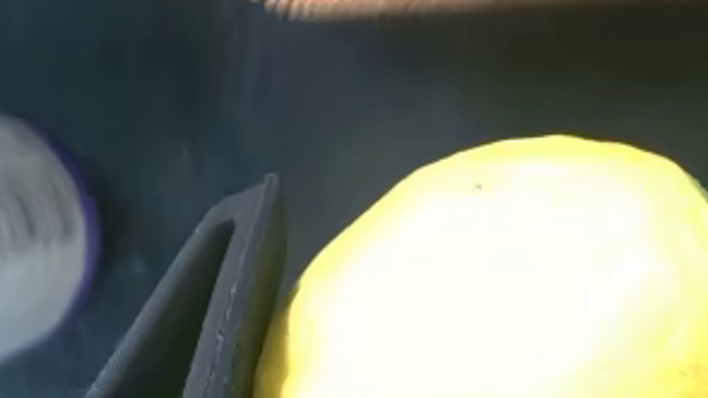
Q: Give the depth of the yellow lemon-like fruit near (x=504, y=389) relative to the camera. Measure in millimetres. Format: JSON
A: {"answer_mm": 85}
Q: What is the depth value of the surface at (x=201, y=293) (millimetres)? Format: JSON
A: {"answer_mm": 105}
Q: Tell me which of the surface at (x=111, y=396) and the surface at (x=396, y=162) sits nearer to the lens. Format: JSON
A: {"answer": "surface at (x=111, y=396)"}
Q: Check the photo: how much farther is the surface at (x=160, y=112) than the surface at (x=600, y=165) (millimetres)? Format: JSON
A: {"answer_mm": 113}
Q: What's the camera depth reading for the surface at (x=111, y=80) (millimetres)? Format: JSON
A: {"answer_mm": 214}
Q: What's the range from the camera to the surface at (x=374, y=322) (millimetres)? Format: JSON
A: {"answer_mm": 91}
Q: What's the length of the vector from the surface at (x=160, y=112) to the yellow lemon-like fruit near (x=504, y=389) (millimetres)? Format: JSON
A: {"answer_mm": 151}
